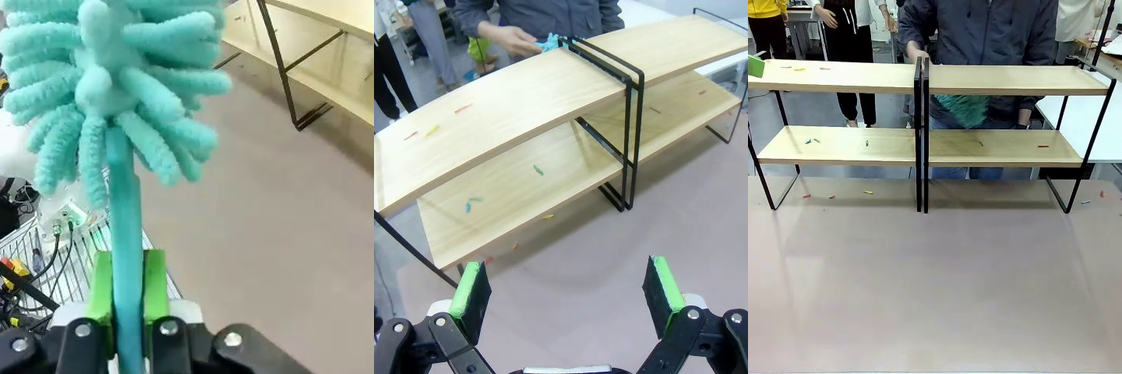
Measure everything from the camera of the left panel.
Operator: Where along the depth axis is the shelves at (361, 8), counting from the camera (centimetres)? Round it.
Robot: ~51 cm
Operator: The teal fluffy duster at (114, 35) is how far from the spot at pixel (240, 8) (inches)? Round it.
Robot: ~42 in
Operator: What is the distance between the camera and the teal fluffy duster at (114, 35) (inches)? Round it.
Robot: ~4 in
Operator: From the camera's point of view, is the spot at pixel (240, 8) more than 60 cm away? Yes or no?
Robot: yes
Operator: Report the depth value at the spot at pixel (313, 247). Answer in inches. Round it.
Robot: ~27 in
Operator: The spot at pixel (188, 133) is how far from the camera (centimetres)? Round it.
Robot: ~11 cm
